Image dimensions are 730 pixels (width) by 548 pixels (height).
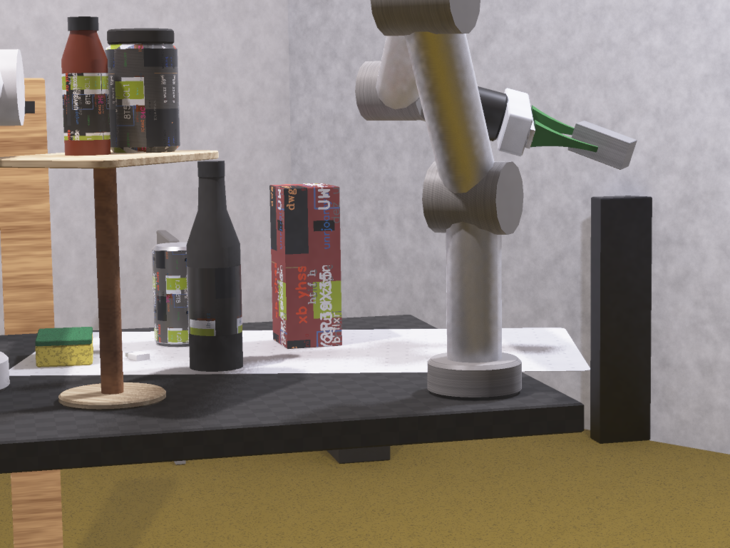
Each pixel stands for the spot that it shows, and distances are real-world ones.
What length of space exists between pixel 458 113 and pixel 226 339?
1.331 feet

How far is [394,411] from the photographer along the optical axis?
1.47 meters

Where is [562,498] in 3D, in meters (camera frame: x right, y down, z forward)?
(0.571, 0.647, 4.410)

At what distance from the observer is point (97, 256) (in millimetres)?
1521

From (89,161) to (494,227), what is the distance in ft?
1.30

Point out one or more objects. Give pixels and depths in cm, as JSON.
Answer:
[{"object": "sponge", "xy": [64, 347], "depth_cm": 173.3}, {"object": "box", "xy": [306, 265], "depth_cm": 182.6}]

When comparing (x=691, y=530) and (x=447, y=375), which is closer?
(x=447, y=375)

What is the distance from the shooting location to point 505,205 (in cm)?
150.9

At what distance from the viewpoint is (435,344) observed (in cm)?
184.6

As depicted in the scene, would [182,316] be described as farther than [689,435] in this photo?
No

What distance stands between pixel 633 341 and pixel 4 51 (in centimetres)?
353.6

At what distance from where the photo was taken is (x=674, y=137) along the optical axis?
16.204 feet

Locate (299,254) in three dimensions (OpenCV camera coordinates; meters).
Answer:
(-0.079, -0.023, 1.822)

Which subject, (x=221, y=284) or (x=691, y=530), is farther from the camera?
(x=691, y=530)

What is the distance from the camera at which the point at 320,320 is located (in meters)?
1.84

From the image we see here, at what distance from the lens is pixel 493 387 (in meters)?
1.51

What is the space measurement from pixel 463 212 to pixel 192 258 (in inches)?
13.37

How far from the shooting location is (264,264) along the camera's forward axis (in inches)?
241.73
